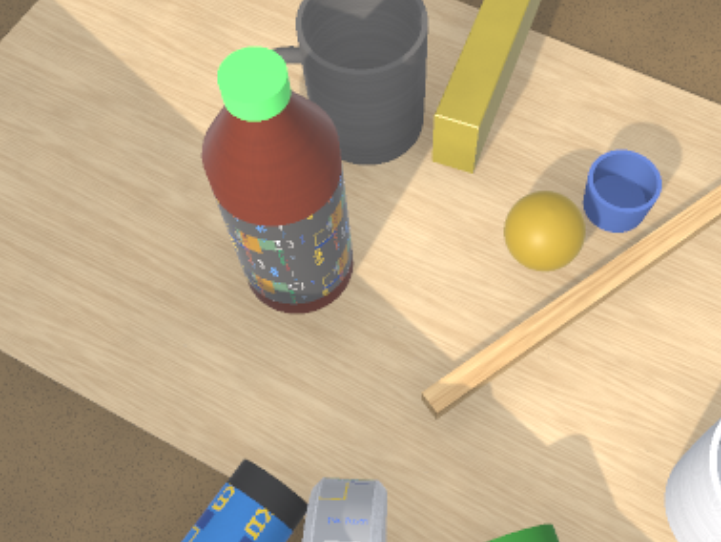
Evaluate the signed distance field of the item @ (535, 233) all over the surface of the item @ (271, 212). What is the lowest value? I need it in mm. 91
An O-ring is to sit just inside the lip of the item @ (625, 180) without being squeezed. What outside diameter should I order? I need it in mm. 39
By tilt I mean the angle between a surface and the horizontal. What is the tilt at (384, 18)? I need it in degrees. 90
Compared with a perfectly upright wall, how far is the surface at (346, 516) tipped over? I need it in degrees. 64
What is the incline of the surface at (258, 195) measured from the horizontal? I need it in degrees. 61
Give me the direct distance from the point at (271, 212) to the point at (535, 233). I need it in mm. 161
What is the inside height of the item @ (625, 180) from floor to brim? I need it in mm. 22
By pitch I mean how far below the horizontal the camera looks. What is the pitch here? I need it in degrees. 64
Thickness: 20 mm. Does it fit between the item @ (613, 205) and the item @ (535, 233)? nope
